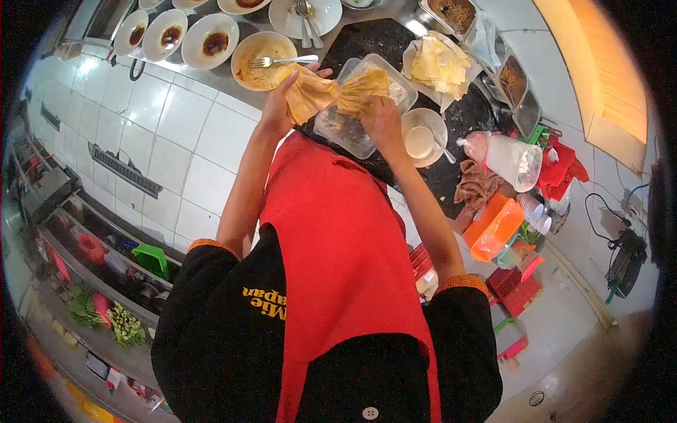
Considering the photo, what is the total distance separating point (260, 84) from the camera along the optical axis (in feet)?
1.44

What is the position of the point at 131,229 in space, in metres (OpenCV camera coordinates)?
(-2.000, 0.166, 1.442)

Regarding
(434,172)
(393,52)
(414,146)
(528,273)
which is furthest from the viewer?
(528,273)

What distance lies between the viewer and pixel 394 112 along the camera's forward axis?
1.442 ft

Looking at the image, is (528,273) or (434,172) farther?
(528,273)

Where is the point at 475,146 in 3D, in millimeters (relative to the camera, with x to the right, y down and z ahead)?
(469, -221, 589)

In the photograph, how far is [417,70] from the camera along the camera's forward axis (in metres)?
0.47

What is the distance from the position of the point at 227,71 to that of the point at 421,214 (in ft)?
1.91

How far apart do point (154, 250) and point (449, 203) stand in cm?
198.0

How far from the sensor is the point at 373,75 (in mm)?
463

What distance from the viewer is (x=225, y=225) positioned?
38.0 centimetres

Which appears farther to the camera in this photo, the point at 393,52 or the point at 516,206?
the point at 516,206

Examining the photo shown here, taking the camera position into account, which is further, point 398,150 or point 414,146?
point 414,146

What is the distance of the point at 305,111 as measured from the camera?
1.273 feet

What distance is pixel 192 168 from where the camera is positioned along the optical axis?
1354 millimetres

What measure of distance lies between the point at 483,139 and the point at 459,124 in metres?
0.11

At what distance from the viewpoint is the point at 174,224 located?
154.8 centimetres

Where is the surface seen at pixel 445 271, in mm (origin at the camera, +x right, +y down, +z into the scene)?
(225, 119, 389)

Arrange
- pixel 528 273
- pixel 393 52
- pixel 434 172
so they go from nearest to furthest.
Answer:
pixel 393 52, pixel 434 172, pixel 528 273

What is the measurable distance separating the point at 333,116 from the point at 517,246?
119.1 centimetres

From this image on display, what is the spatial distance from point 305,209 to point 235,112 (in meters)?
1.29

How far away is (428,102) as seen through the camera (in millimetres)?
534

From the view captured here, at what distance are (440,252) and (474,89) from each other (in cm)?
56.1
